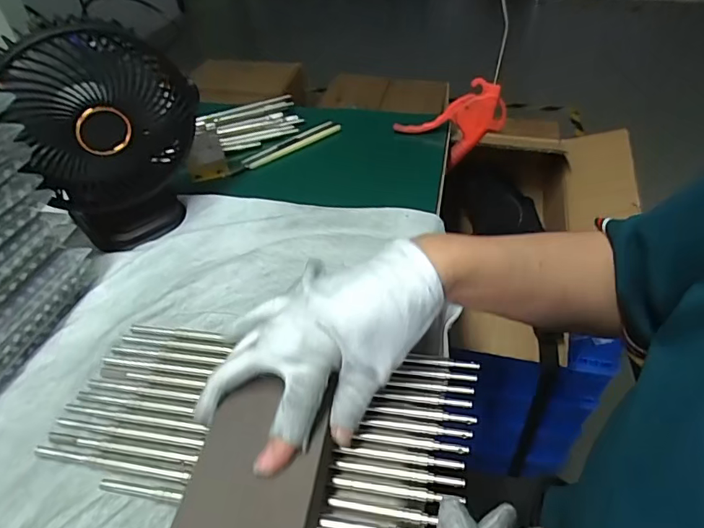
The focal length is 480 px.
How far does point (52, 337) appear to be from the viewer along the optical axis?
389 mm

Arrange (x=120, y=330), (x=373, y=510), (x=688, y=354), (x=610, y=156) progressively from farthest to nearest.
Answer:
(x=610, y=156) → (x=120, y=330) → (x=373, y=510) → (x=688, y=354)

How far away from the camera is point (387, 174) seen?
632 millimetres

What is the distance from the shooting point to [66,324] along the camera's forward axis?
1.303 feet

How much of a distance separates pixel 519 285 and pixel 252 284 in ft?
0.722

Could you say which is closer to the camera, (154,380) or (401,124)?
(154,380)

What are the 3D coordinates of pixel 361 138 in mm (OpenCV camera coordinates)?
(13, -155, 589)

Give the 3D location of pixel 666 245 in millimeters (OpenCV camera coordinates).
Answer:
(191, -12, 280)

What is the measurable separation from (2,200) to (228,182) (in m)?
0.241

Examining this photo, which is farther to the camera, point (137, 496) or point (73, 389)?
point (73, 389)

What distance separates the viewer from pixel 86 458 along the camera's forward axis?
1.037ft

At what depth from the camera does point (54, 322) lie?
400 mm

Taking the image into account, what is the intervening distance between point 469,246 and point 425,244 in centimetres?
3.3

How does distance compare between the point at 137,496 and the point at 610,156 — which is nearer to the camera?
the point at 137,496

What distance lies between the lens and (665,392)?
0.699 feet

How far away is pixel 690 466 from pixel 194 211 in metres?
0.453

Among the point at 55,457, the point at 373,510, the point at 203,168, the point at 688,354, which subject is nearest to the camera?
the point at 688,354

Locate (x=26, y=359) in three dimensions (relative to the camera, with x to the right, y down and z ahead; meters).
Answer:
(-0.243, 0.071, 0.379)

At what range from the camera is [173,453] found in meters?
0.310

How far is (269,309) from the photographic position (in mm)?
329

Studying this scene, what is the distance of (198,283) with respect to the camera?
41.3cm

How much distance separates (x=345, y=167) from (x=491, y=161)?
10.73 inches

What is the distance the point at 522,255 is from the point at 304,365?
16.1cm
